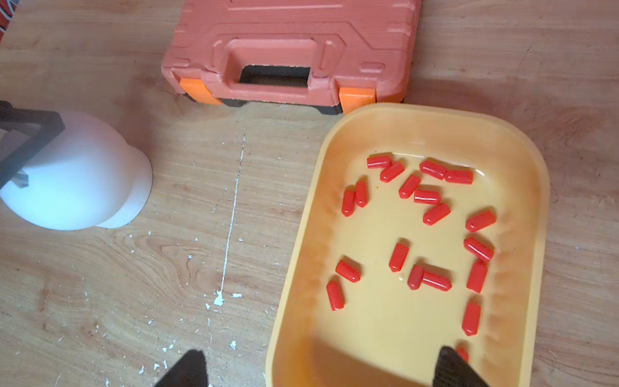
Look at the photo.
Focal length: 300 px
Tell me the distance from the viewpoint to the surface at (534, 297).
Estimated at 189 millimeters.
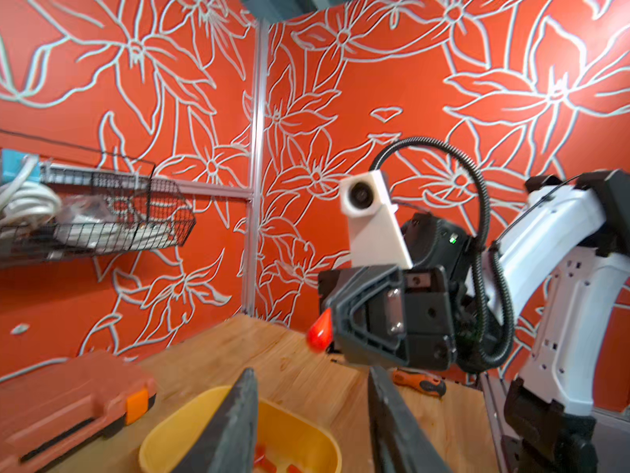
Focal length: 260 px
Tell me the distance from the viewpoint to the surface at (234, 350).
Estimated at 690 millimeters.
